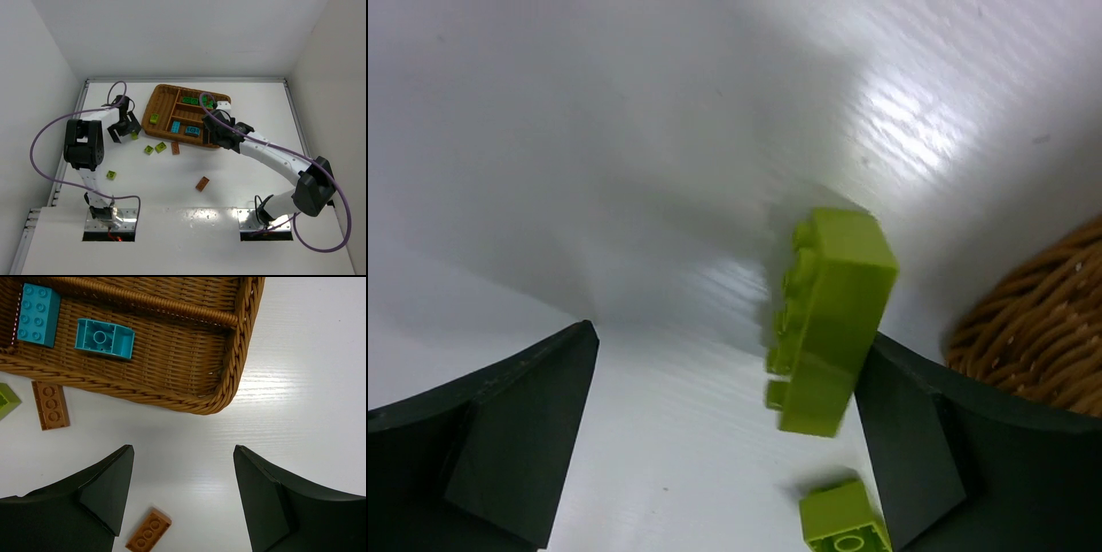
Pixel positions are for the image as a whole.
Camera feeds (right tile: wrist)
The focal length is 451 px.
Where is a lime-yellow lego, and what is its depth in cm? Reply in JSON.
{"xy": [833, 322], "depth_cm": 11.7}
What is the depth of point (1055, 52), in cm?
11.1
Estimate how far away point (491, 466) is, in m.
0.09
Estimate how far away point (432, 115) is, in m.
0.12
